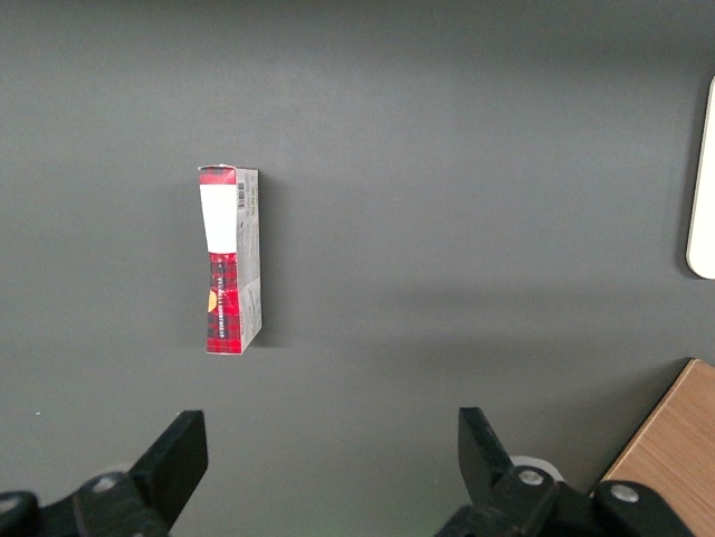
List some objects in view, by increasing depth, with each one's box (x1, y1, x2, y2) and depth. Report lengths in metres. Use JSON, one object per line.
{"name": "red and white box", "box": [199, 164, 261, 355], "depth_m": 0.439}
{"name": "brown wooden board", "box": [603, 359, 715, 537], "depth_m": 0.552}

